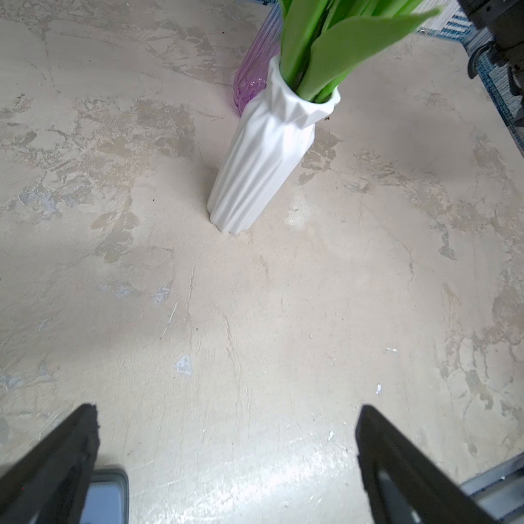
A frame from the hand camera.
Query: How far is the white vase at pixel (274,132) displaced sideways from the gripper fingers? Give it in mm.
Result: right 32 mm
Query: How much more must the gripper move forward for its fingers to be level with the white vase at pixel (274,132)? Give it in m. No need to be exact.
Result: 0.16 m
